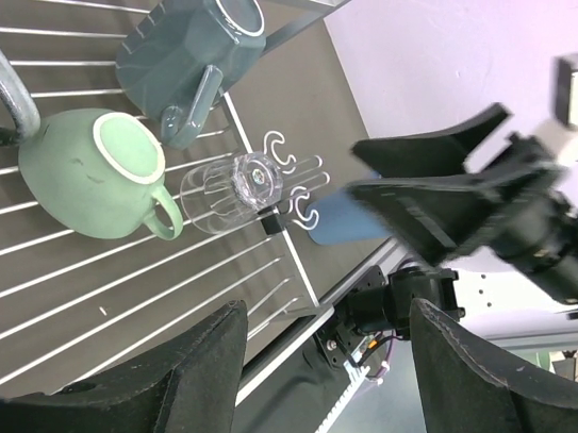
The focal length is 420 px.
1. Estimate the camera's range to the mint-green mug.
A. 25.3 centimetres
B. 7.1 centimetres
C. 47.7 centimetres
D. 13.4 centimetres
A
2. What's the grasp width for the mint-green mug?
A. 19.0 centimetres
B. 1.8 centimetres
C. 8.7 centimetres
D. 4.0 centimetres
C
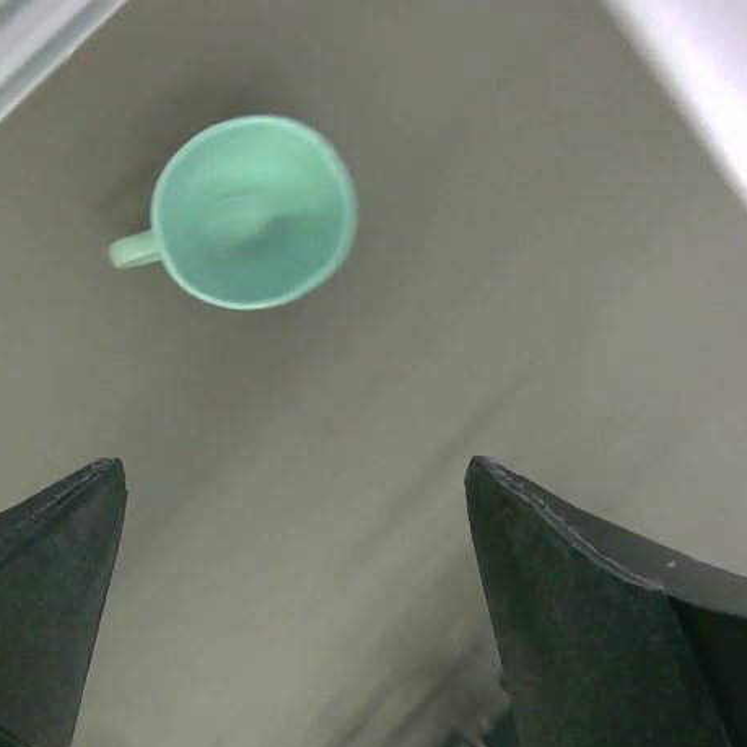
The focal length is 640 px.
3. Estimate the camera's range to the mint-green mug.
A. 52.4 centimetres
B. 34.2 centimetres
B
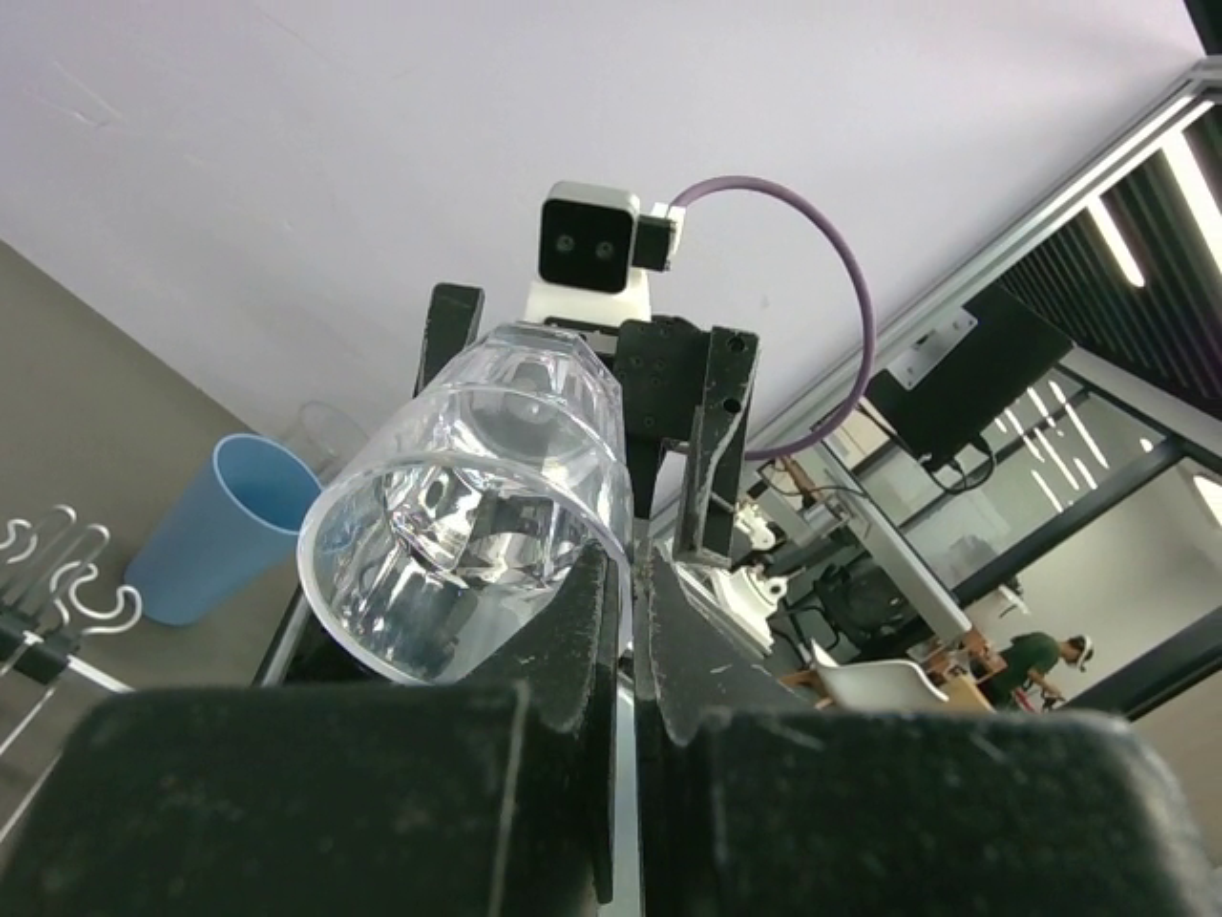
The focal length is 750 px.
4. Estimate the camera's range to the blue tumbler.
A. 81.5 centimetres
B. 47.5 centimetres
B
